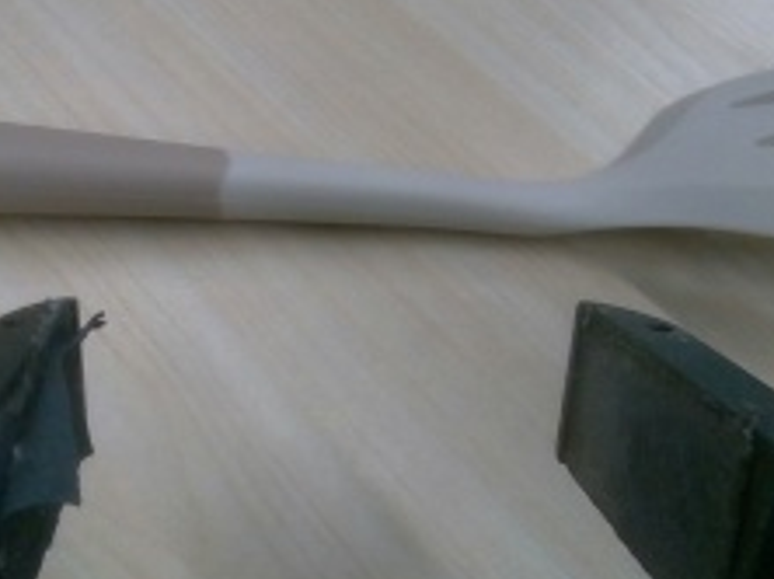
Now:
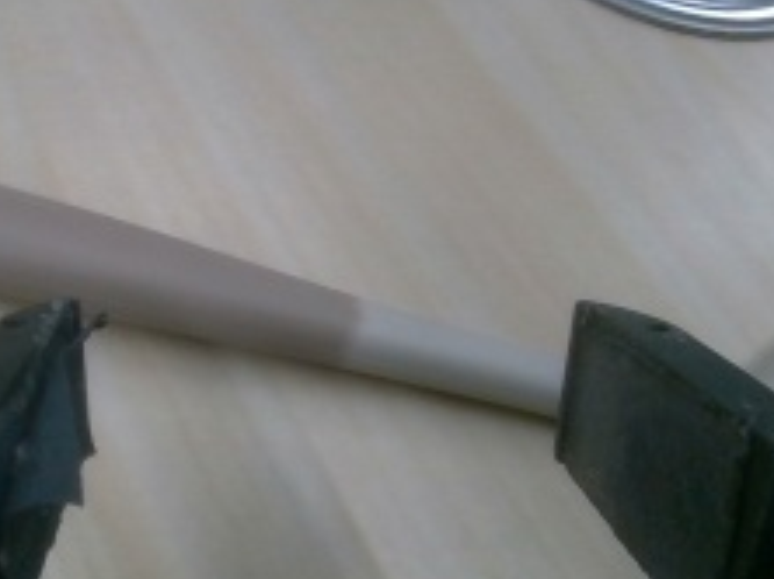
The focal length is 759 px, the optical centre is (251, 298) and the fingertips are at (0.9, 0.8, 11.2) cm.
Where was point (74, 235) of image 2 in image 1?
out of view
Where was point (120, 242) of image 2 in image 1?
out of view
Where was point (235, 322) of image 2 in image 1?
[108, 194]
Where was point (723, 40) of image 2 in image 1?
out of view
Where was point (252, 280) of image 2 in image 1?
[117, 152]
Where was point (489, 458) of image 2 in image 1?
[386, 277]
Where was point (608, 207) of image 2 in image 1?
[461, 44]
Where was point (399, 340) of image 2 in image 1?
[272, 183]
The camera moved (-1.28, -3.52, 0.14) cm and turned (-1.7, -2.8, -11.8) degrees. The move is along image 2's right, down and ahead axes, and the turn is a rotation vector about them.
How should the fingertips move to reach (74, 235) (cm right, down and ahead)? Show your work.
Same point in image 1: out of view, so can't triangulate
Estimated depth ≈ 14.9 cm
Right of the camera = (x - centre x) * depth / focal length = (74 - 251) * 14.9 / 759 = -3.5 cm
Down from the camera = (y - centre y) * depth / focal length = (235 - 298) * 14.9 / 759 = -1.2 cm
Offset = (right, down, depth) - fingertips = (-3.5, -1.2, 14.9) - (0.9, 0.8, 11.2) = (-4.4, -2.0, 3.7) cm
Would the fingertips close on that exact spot? no
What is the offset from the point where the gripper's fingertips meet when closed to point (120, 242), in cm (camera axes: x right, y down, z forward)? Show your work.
Same point in image 1: out of view, so can't triangulate
Estimated depth ≈ 15.0 cm
Right of the camera = (x - centre x) * depth / focal length = (120 - 251) * 15.0 / 759 = -2.6 cm
Down from the camera = (y - centre y) * depth / focal length = (242 - 298) * 15.0 / 759 = -1.1 cm
Offset = (right, down, depth) - fingertips = (-2.6, -1.1, 15.0) - (0.9, 0.8, 11.2) = (-3.5, -1.9, 3.8) cm
Would the fingertips close on that exact spot? no
